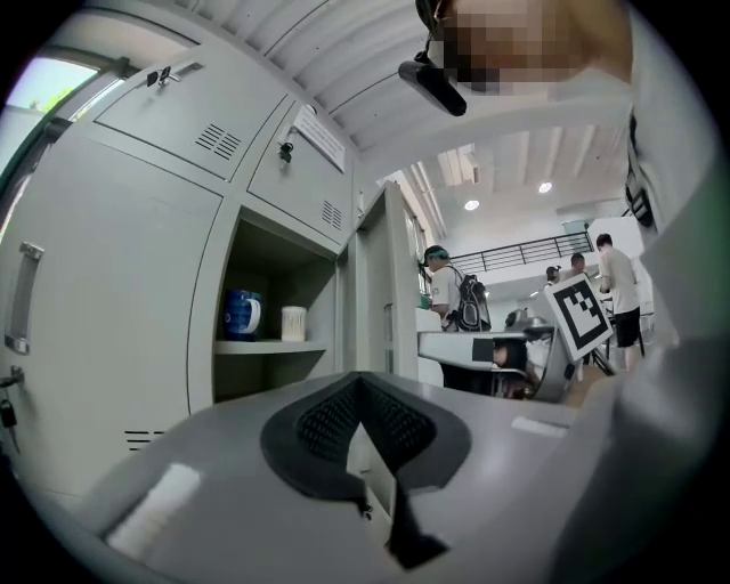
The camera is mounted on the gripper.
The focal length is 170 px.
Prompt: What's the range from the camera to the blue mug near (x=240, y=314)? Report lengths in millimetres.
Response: Close to 266 mm.

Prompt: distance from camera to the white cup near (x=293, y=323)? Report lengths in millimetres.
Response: Maybe 352 mm.

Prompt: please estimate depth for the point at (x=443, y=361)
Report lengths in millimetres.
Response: The point at (x=443, y=361) sits about 143 mm away.

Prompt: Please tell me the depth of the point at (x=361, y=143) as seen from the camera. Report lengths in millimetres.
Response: It's roughly 1458 mm from the lens.

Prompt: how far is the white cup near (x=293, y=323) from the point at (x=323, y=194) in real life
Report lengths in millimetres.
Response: The distance is about 321 mm.

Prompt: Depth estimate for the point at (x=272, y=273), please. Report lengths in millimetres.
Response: Roughly 541 mm.

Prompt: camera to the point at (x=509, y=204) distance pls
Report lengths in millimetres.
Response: Around 4334 mm.

